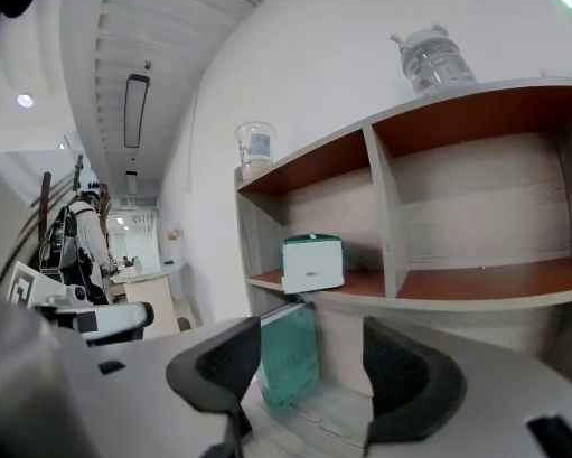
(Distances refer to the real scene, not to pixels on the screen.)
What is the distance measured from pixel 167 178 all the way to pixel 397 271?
3121 mm

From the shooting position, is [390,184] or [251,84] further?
[251,84]

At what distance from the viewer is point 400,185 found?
251mm

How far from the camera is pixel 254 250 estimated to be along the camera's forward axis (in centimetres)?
40.3

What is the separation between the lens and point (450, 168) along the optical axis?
18.7 cm

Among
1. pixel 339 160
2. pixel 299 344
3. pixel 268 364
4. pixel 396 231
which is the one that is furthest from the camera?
pixel 299 344

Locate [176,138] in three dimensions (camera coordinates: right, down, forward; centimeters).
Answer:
(-147.8, -120.7, 196.1)

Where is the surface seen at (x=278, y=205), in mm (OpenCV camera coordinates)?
(-22, -65, 468)

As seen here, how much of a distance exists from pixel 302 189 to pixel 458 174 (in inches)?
12.76

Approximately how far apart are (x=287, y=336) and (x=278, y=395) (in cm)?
15.8

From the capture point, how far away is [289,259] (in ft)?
0.74

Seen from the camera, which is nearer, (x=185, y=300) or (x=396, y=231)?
(x=396, y=231)

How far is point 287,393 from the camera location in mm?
313

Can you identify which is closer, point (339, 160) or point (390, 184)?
point (390, 184)

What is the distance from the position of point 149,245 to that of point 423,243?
5.43 meters

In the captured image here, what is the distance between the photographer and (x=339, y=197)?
1.126 ft

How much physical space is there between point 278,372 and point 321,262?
303 millimetres

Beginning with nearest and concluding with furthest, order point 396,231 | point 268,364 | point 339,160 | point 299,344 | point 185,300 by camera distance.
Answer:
point 396,231, point 339,160, point 268,364, point 299,344, point 185,300

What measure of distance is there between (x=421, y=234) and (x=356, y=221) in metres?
0.12

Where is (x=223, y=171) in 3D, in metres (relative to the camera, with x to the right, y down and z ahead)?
(-0.298, -0.269, 0.772)

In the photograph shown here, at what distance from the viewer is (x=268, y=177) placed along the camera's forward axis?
1.069 feet

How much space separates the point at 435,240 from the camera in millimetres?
211

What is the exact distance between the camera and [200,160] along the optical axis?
104.6 centimetres
